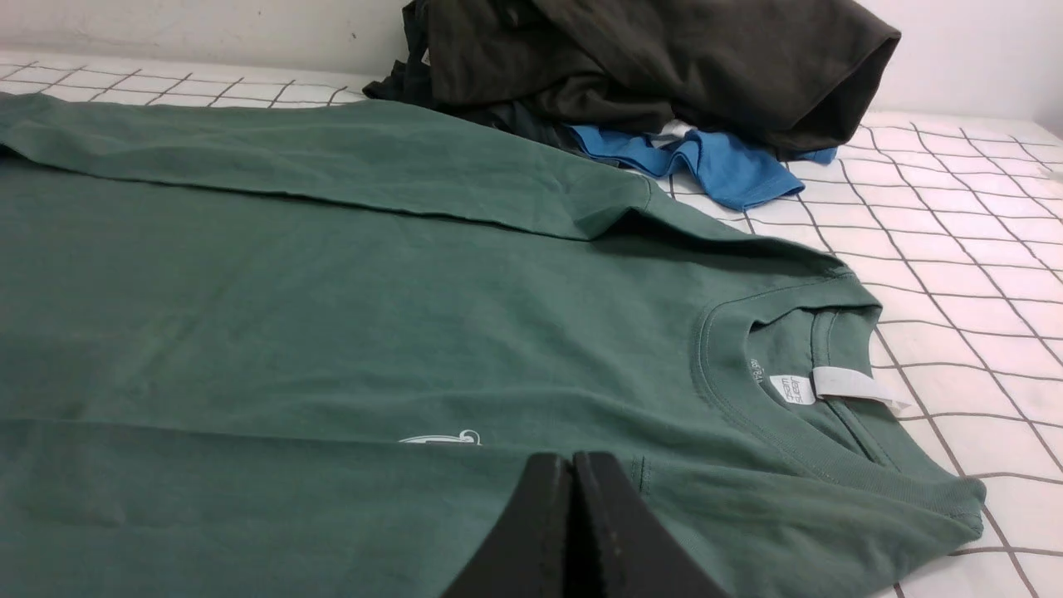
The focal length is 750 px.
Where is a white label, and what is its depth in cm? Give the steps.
Pixel: (843, 383)
Opposite edges: (813, 379), (899, 397)
Size in pixels = √((899 − 813)² + (397 − 379)²) = 88 px
Actual size ≈ 4.1 cm
Distance from the camera = focal length × actual size ÷ size in pixels = 750 × 4.1 ÷ 88 = 34.9 cm
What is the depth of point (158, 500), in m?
0.284
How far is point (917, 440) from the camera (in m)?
0.344
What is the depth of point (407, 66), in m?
0.655
